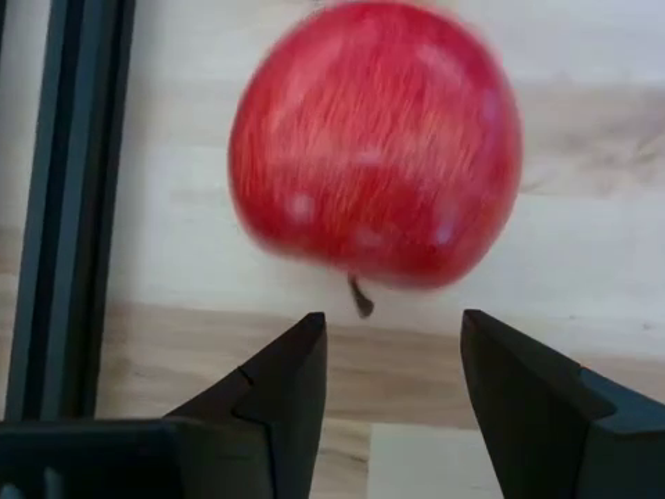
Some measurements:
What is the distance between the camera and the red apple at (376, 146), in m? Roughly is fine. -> 0.10 metres
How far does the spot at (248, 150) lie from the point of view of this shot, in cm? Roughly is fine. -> 11 centimetres
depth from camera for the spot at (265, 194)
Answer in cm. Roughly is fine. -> 11 centimetres
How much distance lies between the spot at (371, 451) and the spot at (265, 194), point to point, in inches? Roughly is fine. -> 4 inches
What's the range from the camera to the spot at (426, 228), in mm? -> 101 millimetres
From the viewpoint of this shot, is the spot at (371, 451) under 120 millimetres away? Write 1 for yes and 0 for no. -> 0
